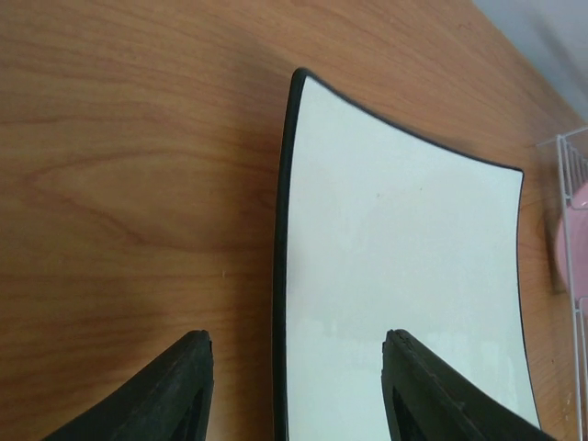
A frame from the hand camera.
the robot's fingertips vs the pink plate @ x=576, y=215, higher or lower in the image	lower
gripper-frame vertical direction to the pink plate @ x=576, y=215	down
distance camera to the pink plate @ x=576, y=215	13.7 inches
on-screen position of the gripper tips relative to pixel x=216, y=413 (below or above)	above
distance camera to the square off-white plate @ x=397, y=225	6.4 inches
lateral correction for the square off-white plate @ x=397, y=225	right
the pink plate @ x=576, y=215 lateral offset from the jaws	10.8 inches right
